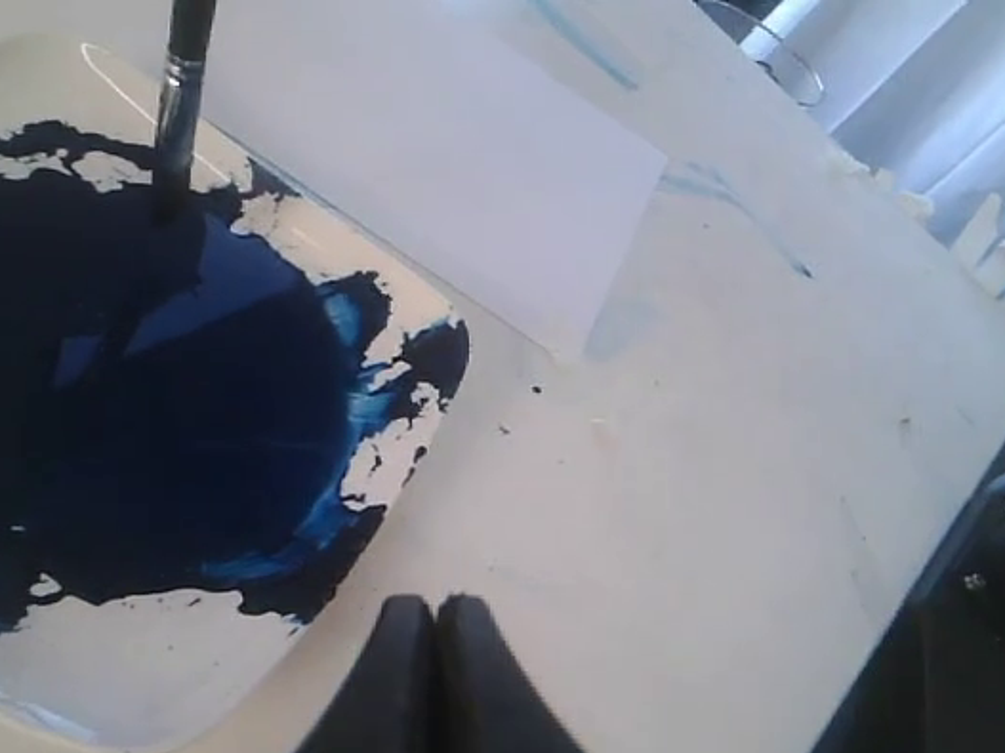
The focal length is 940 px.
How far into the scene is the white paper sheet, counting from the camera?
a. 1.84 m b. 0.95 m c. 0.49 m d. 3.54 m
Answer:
c
